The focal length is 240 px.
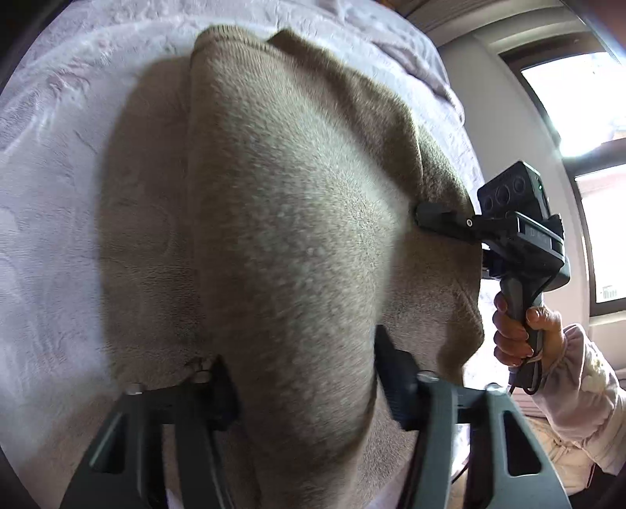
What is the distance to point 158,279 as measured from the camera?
0.270ft

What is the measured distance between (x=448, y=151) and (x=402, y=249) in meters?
0.306

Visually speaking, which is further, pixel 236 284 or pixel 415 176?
pixel 415 176

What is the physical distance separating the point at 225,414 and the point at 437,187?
18.7 centimetres

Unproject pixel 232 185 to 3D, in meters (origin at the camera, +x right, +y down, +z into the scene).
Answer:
(-0.028, -0.028, 0.076)

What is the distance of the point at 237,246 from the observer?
7.5 centimetres

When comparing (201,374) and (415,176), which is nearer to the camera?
(201,374)

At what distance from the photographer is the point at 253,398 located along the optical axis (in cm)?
7.2

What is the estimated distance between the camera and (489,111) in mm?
675

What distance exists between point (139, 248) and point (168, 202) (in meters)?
0.024

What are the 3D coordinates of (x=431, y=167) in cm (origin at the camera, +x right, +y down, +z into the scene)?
(8.8, -7.5, 15.4)

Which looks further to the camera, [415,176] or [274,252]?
[415,176]

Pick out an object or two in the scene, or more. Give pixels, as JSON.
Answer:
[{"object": "pale lilac embossed plush bedspread", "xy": [51, 204]}]

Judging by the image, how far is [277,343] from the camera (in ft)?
0.242

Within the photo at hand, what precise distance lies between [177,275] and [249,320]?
0.040 metres

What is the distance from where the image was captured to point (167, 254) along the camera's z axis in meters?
0.086

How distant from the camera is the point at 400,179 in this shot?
5.81 inches

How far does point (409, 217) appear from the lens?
14.9 centimetres
